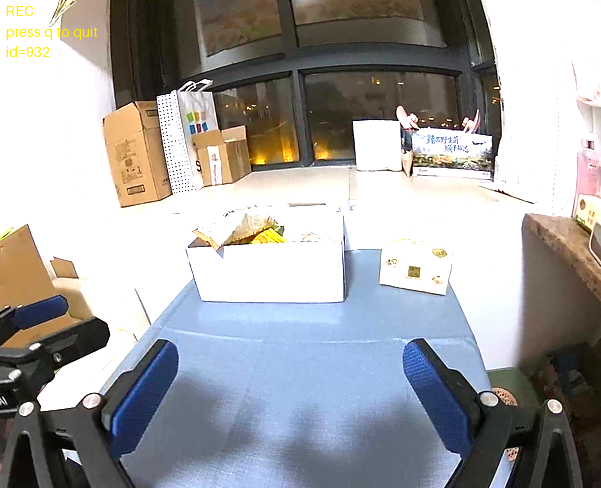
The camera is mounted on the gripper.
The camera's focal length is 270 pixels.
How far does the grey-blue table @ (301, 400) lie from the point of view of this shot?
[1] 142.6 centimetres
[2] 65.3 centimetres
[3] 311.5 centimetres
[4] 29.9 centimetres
[4]

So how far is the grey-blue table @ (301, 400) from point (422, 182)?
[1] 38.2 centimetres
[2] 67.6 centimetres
[2]

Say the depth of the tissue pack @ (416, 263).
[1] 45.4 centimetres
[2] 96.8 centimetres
[1]

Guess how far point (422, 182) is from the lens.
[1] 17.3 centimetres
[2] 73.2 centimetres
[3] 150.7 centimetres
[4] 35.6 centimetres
[2]

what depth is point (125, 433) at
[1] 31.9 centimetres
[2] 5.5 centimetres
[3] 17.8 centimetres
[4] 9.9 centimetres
[2]

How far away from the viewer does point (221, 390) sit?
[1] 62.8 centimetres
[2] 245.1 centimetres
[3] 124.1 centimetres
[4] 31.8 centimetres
[4]

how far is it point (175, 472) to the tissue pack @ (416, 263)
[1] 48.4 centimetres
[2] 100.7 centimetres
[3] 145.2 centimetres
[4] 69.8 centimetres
[1]

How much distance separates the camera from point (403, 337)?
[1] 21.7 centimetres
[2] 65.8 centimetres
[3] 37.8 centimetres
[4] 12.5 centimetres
[3]

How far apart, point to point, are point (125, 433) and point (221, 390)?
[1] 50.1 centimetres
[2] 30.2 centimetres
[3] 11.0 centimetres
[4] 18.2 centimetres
[2]

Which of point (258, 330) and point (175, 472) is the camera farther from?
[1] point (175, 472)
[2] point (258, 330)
[2]

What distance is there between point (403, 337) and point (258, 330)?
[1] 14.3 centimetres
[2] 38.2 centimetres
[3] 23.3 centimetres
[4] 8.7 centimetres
[3]

